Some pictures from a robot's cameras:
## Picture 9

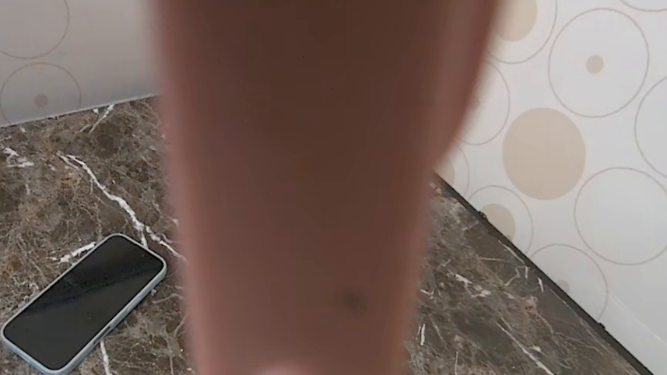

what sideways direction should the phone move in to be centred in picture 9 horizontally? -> right
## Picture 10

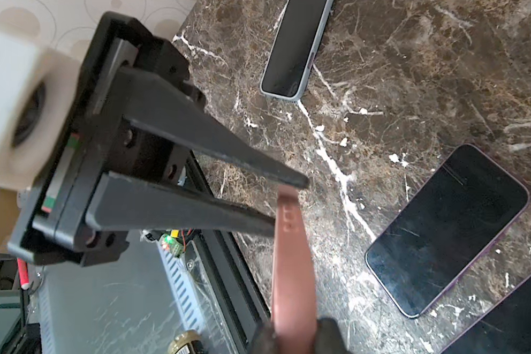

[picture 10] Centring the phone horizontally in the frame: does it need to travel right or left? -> left
